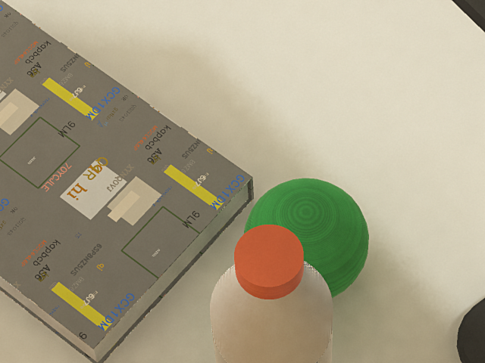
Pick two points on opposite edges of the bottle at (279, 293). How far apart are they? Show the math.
True span ≈ 5.4 cm
Endpoints: (212, 293), (330, 293)
Span in the image = 330 - 212 = 118 px
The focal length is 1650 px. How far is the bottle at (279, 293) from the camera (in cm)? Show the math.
Depth = focal length · true span / span in the image = 1650 · 5.4 / 118 = 75.5 cm
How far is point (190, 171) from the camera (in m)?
0.909
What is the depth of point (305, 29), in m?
0.982
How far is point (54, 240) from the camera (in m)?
0.891
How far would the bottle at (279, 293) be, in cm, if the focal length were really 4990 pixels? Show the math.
Depth = focal length · true span / span in the image = 4990 · 5.4 / 118 = 228.4 cm
